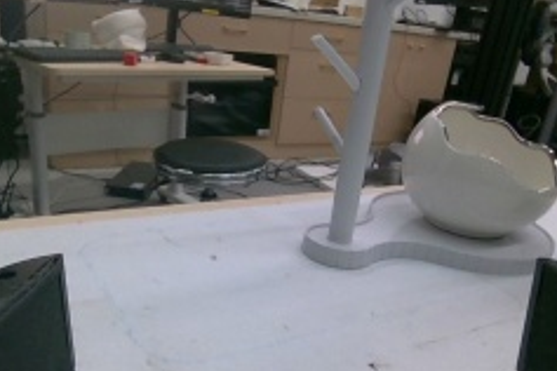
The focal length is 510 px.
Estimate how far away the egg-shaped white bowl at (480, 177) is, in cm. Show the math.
True size ≈ 12.5 cm
Edge pixels: (407, 142), (544, 210)
Size in the image = √((544 - 407)² + (210 - 142)²) = 153 px
Distance = focal length × true size / size in the image = 510 × 12.5 / 153 = 41.7 cm
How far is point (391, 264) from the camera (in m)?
0.431
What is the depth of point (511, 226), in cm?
42.6
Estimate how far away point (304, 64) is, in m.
3.044
